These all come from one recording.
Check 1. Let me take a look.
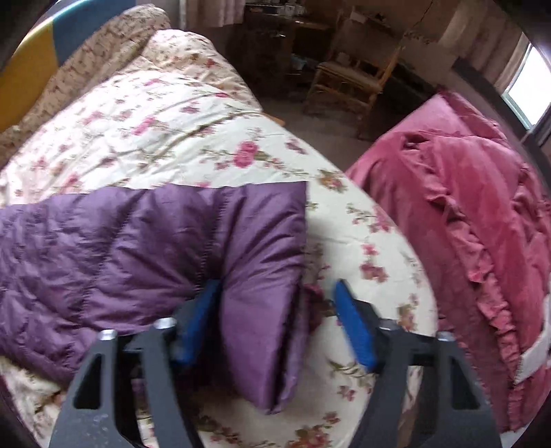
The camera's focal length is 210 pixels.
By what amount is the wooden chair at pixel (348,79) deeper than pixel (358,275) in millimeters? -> 703 mm farther.
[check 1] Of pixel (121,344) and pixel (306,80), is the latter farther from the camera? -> yes
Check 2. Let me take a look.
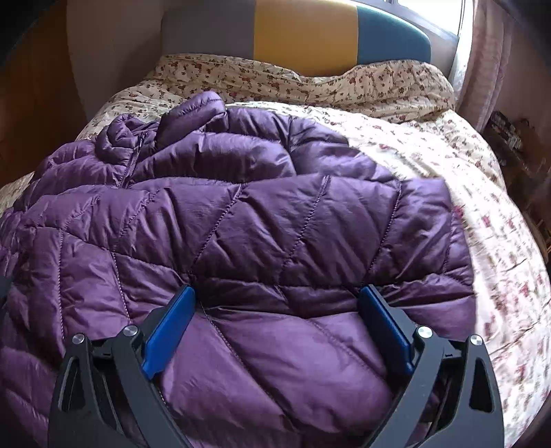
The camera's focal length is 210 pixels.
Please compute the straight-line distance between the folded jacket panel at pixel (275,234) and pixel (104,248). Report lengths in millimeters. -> About 116 mm, straight-line.
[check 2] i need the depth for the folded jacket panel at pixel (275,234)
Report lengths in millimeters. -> Its depth is about 112 mm.
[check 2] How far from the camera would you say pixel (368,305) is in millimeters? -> It's roughly 92 mm from the lens.
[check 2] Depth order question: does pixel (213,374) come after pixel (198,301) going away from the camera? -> no
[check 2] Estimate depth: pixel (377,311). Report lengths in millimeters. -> Somewhere near 83 mm.
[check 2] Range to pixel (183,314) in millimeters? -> Depth: 90 mm.
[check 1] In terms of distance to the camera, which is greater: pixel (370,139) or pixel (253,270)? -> Pixel (370,139) is farther.
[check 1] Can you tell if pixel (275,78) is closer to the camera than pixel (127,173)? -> no
